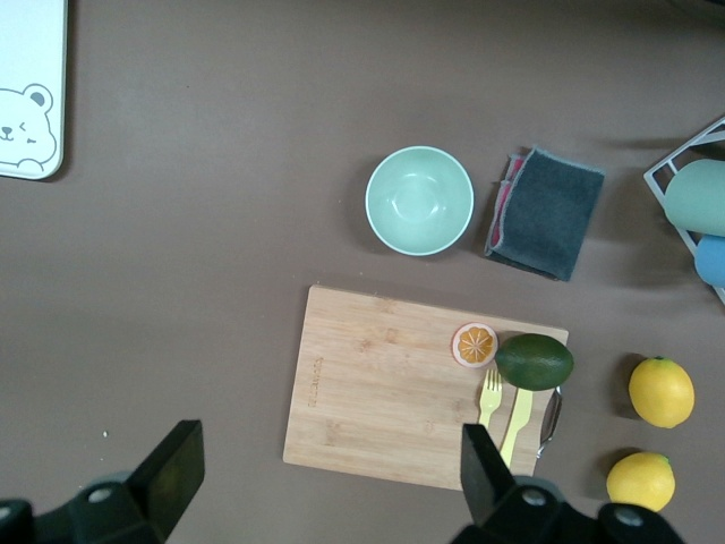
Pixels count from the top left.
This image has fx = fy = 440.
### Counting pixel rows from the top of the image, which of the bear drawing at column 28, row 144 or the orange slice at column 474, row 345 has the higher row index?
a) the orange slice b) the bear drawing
a) the orange slice

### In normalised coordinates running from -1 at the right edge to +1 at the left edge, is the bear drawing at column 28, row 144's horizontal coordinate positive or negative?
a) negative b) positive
b) positive

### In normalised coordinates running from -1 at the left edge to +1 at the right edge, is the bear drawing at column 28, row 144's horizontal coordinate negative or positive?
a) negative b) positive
a) negative

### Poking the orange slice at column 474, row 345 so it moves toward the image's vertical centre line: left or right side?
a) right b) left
a) right

